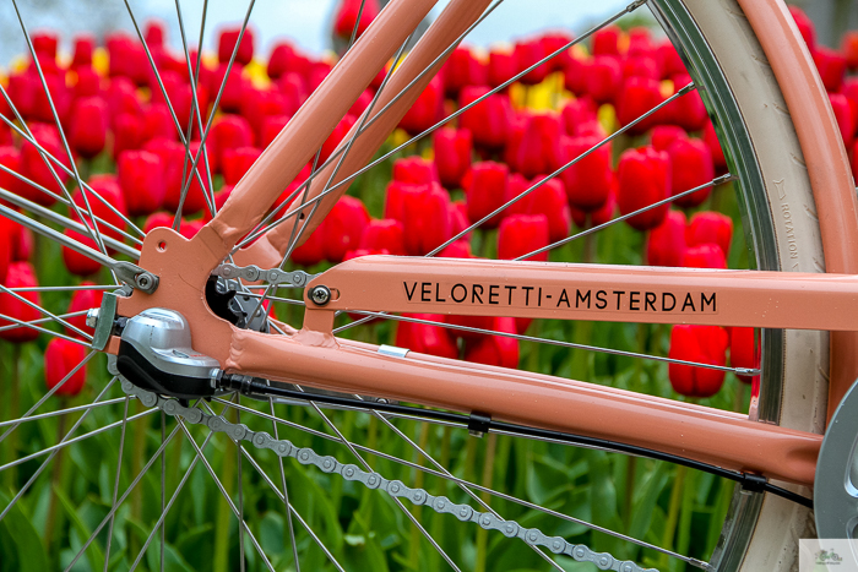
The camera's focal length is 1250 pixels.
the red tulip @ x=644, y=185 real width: 43mm.
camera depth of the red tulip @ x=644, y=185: 1027mm.
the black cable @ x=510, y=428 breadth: 5mm.
